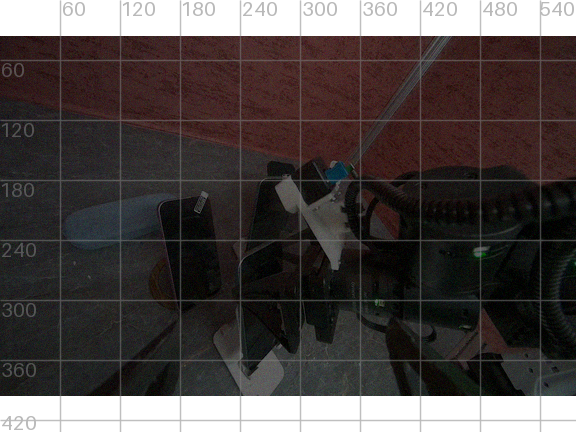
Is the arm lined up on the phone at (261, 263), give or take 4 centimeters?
no

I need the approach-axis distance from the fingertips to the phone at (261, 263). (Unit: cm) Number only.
12.3

